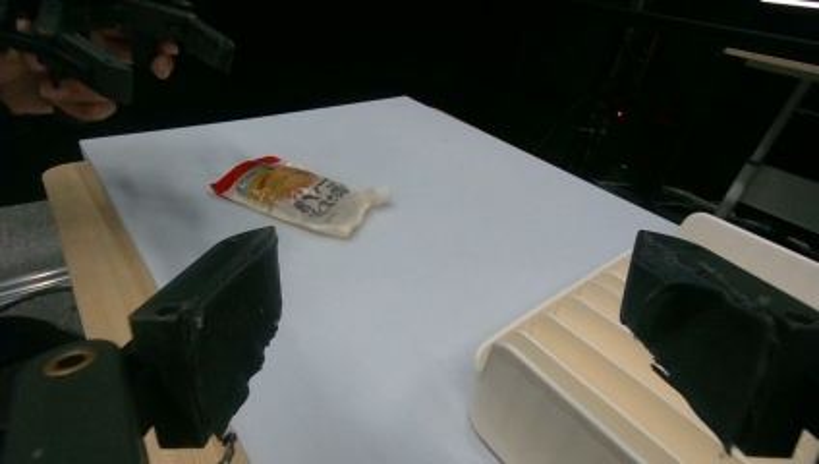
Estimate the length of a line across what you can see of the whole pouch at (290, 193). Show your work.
Real span ≈ 15.9 cm
Edges: (224, 174), (365, 216)
Span in the image = √((365 − 224)² + (216 − 174)²) = 147 px
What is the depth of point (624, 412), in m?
0.20
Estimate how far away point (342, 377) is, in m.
0.27
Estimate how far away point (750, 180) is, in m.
1.51
